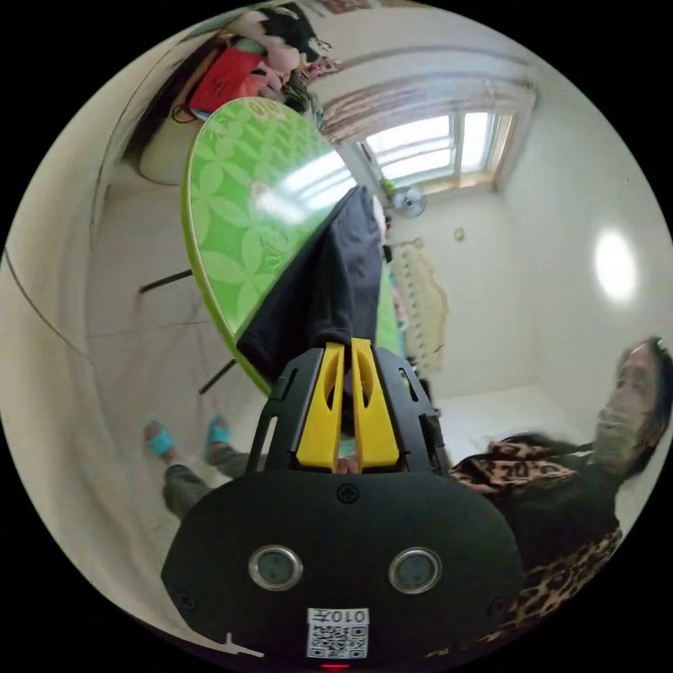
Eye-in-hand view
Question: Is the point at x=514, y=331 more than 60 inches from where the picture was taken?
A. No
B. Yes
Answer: B. Yes

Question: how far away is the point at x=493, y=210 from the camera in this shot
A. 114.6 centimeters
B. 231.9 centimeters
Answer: B. 231.9 centimeters

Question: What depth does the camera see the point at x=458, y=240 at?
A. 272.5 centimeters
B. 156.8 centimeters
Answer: A. 272.5 centimeters

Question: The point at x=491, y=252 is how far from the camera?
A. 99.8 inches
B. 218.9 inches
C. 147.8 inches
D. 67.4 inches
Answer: A. 99.8 inches

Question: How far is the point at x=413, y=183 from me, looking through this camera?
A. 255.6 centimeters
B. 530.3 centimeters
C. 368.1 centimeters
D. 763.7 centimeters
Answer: A. 255.6 centimeters

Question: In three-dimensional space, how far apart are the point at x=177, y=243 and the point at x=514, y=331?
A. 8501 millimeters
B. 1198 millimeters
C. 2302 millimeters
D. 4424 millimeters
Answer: D. 4424 millimeters

